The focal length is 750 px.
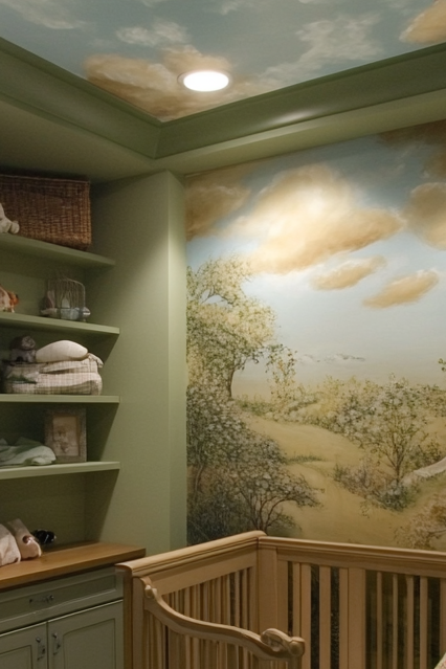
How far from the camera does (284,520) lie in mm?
3088

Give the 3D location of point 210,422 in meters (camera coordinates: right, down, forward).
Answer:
(-0.05, 0.40, 3.32)

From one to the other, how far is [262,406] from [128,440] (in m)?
0.65

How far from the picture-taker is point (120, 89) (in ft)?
9.75

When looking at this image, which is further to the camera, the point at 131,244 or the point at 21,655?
the point at 131,244

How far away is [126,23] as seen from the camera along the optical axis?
8.08 ft

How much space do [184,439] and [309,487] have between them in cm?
64

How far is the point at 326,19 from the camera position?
2470 mm

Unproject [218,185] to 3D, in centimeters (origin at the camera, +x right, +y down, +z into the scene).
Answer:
(-2, -64, 341)

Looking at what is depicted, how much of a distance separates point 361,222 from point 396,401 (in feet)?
2.32

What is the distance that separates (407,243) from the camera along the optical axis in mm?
2896

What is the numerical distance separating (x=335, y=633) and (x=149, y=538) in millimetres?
917

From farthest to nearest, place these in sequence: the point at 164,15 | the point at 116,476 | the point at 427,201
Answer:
the point at 116,476 > the point at 427,201 > the point at 164,15

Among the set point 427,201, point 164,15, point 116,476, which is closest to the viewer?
point 164,15

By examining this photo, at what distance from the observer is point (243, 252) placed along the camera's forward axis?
3.31 meters

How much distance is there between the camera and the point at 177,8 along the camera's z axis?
7.81 feet

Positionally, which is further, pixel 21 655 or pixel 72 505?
pixel 72 505

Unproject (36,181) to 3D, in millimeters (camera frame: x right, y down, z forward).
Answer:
(-776, -622, 3202)

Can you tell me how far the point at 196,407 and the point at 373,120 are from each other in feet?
4.51

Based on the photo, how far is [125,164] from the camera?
332cm

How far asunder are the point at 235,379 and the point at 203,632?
1400 millimetres

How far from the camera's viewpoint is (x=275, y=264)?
3215mm

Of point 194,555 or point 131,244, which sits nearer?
point 194,555
